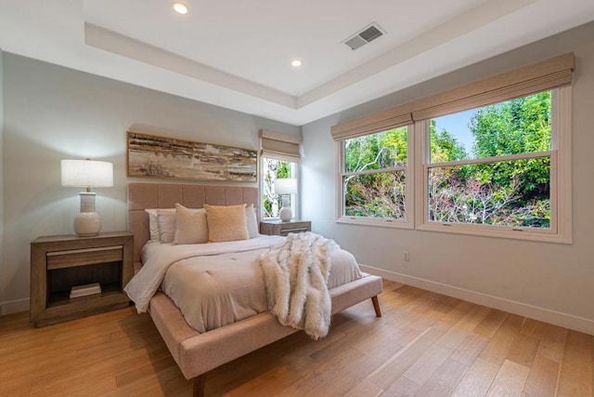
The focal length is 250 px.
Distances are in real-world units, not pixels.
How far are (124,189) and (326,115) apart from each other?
121 inches

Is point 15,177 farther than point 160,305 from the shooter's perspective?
Yes

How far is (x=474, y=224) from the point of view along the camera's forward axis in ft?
8.93

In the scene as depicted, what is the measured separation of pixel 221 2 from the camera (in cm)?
201

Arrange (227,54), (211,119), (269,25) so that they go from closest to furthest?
(269,25) → (227,54) → (211,119)

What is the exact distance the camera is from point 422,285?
3.08 meters

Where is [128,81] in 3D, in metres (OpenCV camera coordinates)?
(-1.98, -1.37, 2.98)

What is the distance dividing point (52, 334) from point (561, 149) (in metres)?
4.57

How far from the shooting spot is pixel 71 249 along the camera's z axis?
2.33 m

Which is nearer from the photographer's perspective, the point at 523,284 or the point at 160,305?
the point at 160,305

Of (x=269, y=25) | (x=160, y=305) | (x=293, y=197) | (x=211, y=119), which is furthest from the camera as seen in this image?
(x=293, y=197)

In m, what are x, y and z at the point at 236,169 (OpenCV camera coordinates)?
(-0.93, -0.44, 3.90)

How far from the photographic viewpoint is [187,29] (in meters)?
2.30

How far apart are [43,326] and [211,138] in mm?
2657

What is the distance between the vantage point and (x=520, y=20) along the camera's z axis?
79.1 inches

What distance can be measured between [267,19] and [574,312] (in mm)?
3612

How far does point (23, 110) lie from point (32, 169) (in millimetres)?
588

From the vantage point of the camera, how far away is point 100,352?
1.84 m

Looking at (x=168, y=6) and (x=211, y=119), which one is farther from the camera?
(x=211, y=119)

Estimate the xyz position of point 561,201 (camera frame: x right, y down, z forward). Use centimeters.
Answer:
(229, 2, 219)

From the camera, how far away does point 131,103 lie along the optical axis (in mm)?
3064

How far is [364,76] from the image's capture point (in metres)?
2.93

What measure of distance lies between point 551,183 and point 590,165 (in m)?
0.27
